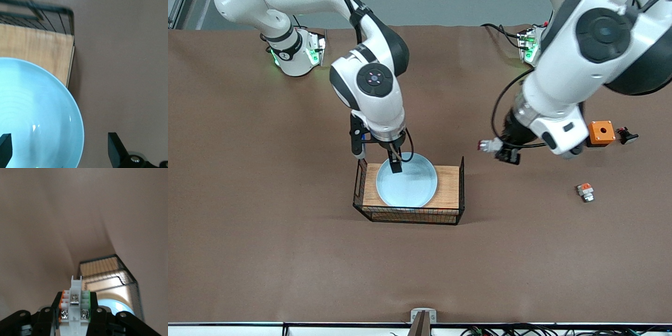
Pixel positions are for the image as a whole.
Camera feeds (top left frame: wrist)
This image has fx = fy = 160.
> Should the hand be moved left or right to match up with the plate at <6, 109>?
left
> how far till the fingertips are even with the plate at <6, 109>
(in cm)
4.3 centimeters
